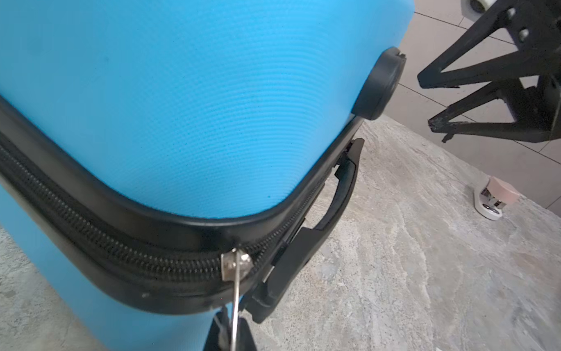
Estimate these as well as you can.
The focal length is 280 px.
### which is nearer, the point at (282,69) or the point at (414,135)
the point at (282,69)

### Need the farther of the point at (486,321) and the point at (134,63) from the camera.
the point at (486,321)

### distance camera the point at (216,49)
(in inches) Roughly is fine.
2 in

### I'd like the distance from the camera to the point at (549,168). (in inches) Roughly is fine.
23 in

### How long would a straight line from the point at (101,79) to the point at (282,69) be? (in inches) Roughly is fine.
2 in

